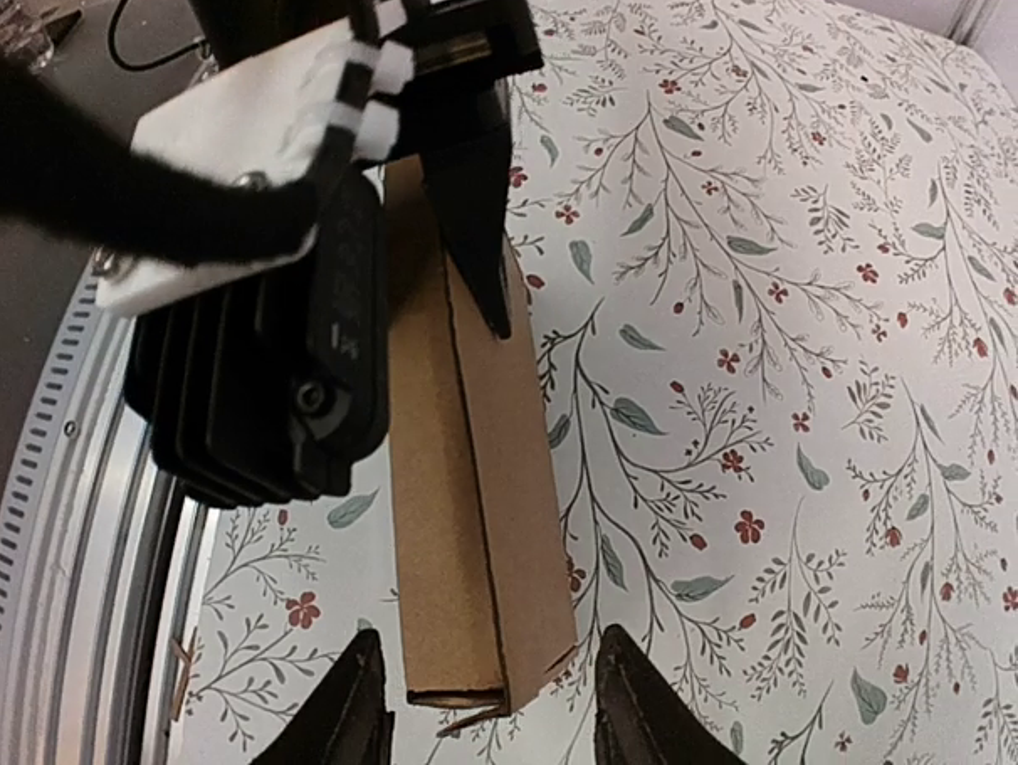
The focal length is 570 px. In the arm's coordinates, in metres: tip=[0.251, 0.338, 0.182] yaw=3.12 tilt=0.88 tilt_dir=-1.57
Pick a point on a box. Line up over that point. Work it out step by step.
Box: pixel (489, 634)
Going straight down, the gripper lands at: (495, 644)
Error right in the picture ≈ -0.002 m
Error up in the picture ≈ 0.002 m
Picture right, in the arm's axes = (cos(yaw), sin(yaw)) = (cos(3.12), sin(3.12)) = (-1.000, 0.022)
Picture up, in the arm's axes = (-sin(yaw), cos(yaw)) = (-0.022, -1.000)
Move = error right * picture right + error up * picture up = -0.002 * (-1.000, 0.022) + 0.002 * (-0.022, -1.000) = (0.002, -0.002) m
New position = tip + move = (0.251, 0.338) + (0.002, -0.002) = (0.253, 0.336) m
Length of the move = sqrt(0.002^2 + (-0.002)^2) = 0.003 m
Already lined up (within 0.02 m)? 0.003 < 0.02, so yes
